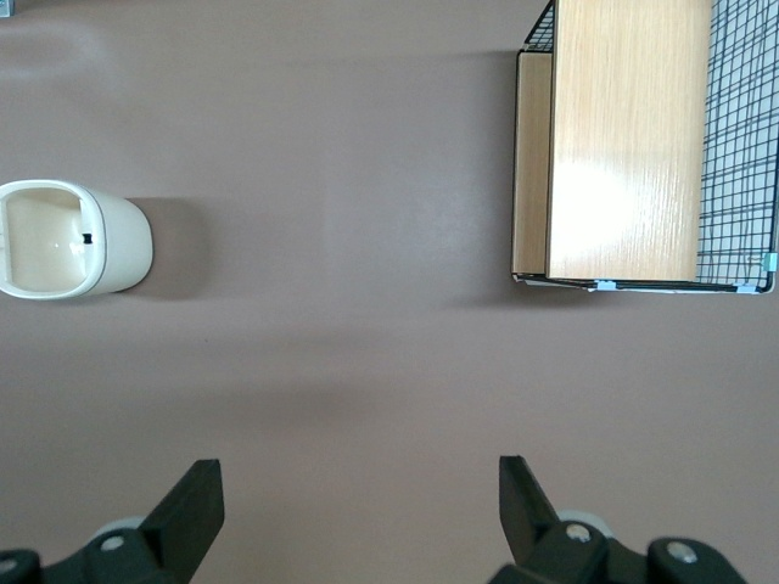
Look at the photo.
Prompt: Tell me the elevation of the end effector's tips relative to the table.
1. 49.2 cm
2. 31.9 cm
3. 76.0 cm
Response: 1

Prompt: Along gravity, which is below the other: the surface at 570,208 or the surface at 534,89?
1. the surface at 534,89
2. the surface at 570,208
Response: 1

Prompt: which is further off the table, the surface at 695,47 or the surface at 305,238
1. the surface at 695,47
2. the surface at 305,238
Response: 1

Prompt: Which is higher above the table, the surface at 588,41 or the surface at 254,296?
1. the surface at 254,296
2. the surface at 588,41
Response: 2

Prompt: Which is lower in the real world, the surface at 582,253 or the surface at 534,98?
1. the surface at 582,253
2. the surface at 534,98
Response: 2

